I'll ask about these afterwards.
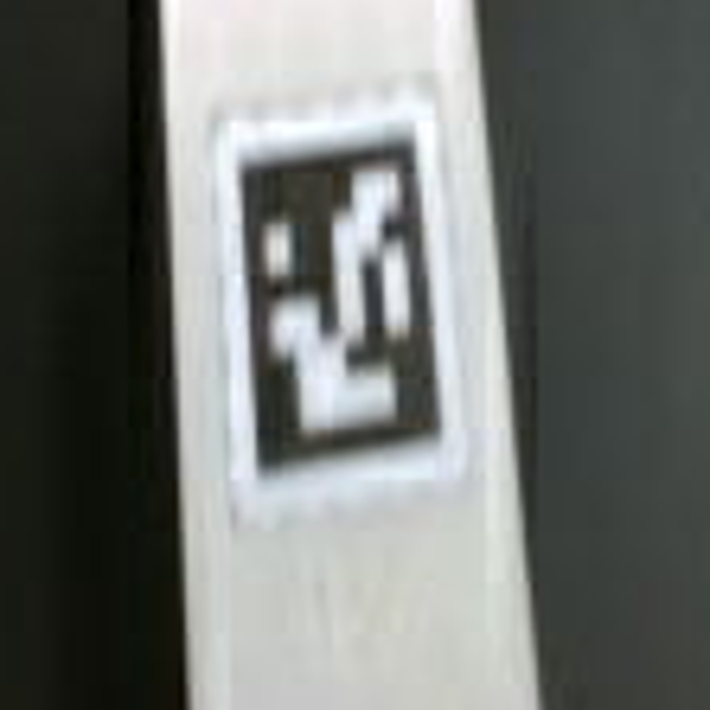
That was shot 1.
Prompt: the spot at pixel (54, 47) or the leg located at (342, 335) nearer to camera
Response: The leg located at (342, 335).

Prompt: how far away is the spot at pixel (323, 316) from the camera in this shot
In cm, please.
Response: 10.9 centimetres.

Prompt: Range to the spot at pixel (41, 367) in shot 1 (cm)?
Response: 14.0 centimetres.

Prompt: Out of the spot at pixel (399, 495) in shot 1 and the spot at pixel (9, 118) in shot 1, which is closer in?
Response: The spot at pixel (399, 495) in shot 1.

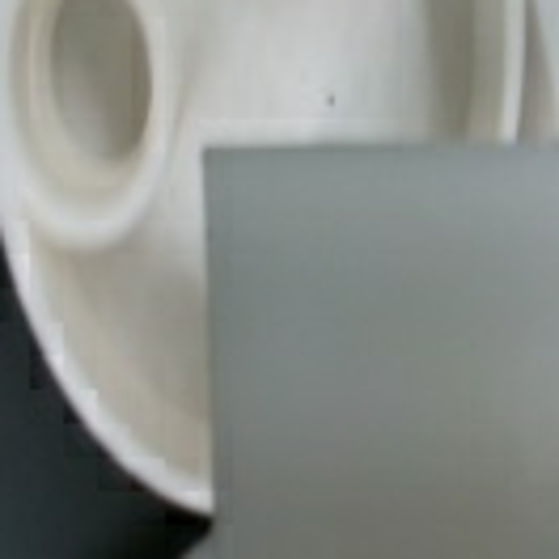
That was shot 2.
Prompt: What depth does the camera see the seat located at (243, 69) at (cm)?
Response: 14.9 centimetres.

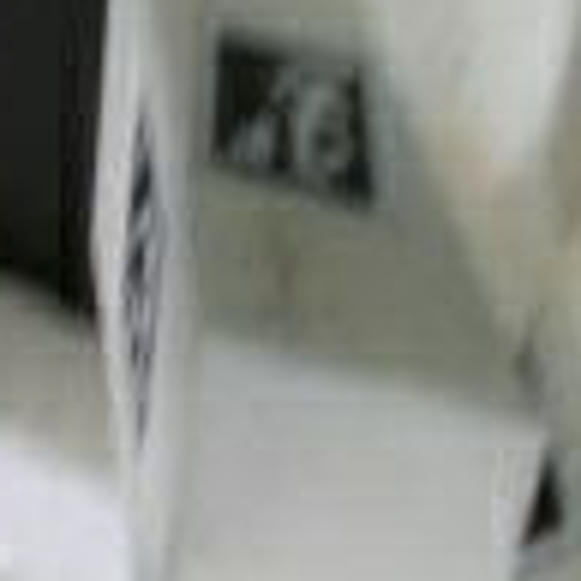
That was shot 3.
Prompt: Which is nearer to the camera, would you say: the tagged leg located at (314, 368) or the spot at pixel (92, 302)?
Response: The tagged leg located at (314, 368).

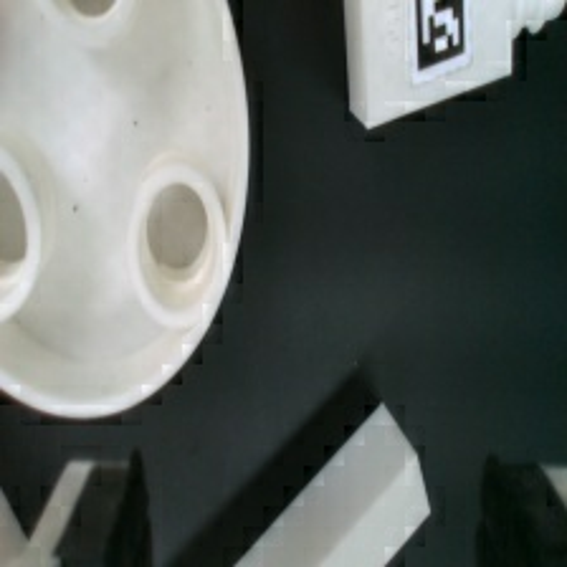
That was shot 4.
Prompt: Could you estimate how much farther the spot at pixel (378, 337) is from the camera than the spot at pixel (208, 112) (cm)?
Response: 5.3 centimetres.

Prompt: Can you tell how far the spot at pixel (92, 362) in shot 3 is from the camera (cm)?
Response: 20.3 centimetres.

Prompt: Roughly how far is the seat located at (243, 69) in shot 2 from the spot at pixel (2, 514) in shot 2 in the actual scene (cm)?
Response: 8.2 centimetres.

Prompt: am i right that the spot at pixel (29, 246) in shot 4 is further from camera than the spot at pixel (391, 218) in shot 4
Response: Nope.

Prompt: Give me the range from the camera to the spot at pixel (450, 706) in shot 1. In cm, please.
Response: 10.2 centimetres.

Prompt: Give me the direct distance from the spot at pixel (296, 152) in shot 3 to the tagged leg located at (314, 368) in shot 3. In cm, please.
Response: 2.4 centimetres.

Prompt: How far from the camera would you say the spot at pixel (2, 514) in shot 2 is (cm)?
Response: 16.4 centimetres.

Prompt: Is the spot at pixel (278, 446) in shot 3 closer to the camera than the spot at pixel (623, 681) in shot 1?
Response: Yep.

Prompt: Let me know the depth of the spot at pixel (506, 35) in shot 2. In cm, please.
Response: 13.3 centimetres.

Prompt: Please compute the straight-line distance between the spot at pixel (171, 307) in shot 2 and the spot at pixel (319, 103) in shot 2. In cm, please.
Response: 4.2 centimetres.

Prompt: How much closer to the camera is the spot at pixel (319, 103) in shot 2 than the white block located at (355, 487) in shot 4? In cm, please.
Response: 3.7 centimetres.

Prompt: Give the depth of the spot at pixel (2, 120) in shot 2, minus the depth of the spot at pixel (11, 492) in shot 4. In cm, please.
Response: -3.1 centimetres.

